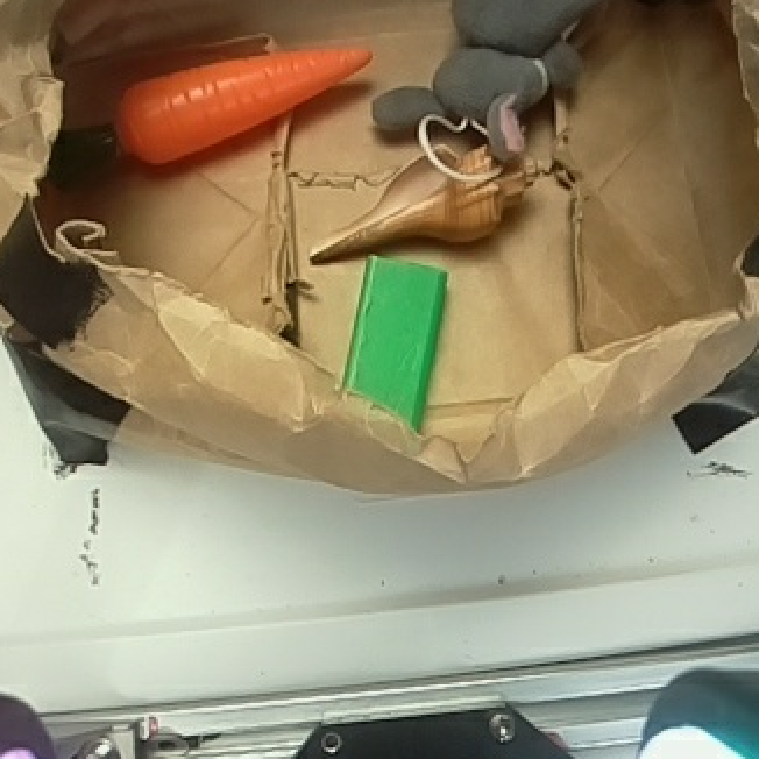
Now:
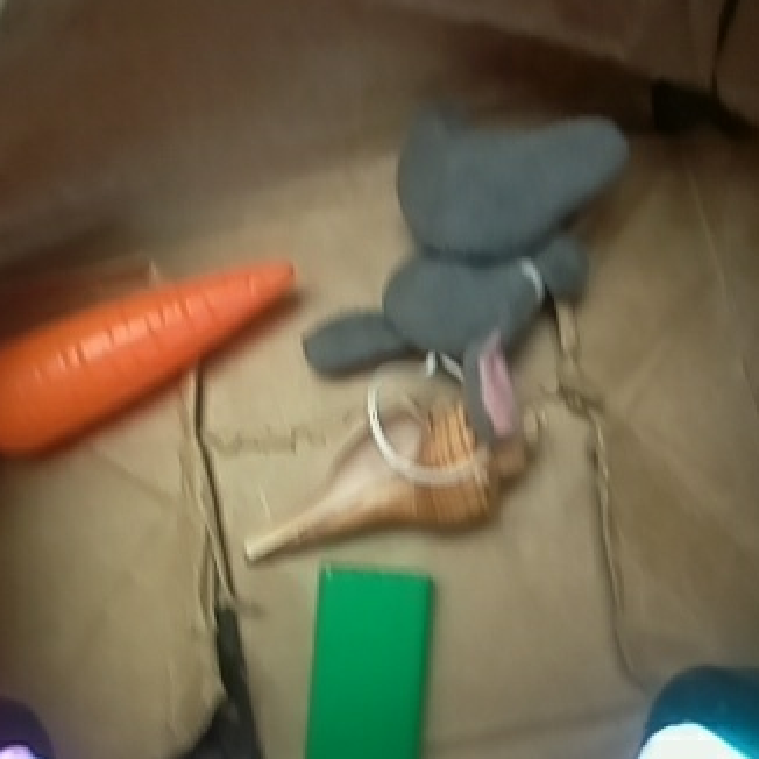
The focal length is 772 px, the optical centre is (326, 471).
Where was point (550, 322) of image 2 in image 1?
[549, 117]
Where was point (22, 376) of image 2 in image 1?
[170, 97]
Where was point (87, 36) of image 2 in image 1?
out of view
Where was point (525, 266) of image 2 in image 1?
[536, 62]
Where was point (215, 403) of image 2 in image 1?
[299, 151]
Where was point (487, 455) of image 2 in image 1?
[499, 176]
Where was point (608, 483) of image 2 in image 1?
[581, 230]
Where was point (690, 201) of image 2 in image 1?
[657, 50]
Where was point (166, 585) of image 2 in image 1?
[248, 274]
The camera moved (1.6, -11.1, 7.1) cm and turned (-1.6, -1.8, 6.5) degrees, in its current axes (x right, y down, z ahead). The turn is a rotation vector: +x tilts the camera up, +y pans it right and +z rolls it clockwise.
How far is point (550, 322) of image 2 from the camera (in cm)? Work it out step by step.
Same point in image 1: (549, 117)
Lens distortion: too large to triangulate
Estimated depth ≈ 21.5 cm
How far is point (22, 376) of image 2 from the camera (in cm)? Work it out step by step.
Same point in image 1: (170, 97)
Lens distortion: too large to triangulate
Estimated depth ≈ 20.2 cm
